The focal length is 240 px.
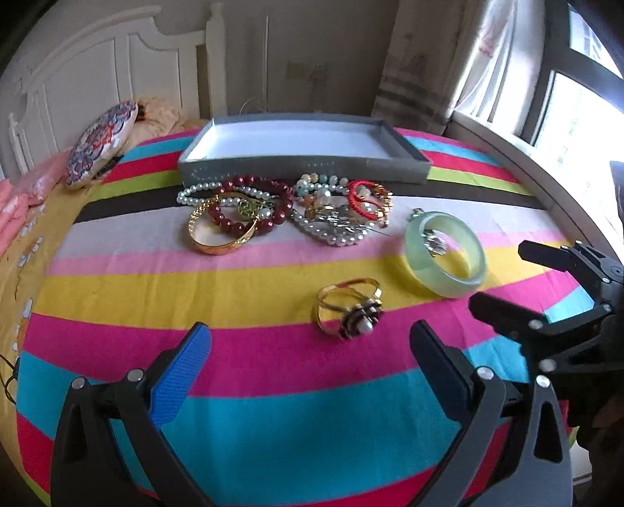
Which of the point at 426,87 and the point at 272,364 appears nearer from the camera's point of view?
the point at 272,364

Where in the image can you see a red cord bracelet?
(368, 199)

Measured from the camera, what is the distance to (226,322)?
0.467 ft

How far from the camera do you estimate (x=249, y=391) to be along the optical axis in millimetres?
115

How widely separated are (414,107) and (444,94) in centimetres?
19.6

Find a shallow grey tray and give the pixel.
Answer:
[304,170]

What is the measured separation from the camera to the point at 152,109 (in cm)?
66.7

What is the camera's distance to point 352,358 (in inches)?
5.24

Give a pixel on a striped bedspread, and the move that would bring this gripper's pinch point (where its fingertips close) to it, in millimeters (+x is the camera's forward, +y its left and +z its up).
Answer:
(273, 374), offset (-7, 21, -31)

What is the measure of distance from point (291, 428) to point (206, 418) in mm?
47

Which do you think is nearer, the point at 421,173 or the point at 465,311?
the point at 465,311

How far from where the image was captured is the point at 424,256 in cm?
16.0

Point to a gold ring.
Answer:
(346, 308)

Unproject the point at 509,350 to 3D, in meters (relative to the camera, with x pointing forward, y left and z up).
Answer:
(0.132, -0.157, -0.074)

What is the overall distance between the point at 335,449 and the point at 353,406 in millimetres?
27

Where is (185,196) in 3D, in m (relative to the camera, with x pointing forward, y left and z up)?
(0.228, 0.135, 0.065)

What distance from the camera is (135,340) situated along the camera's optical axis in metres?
0.124

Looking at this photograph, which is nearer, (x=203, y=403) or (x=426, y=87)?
(x=203, y=403)

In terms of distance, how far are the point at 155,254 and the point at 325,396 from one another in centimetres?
17.1

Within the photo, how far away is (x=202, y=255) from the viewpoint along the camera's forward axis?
0.583 feet

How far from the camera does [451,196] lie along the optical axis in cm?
26.9

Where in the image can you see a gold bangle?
(220, 230)

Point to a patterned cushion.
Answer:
(101, 144)
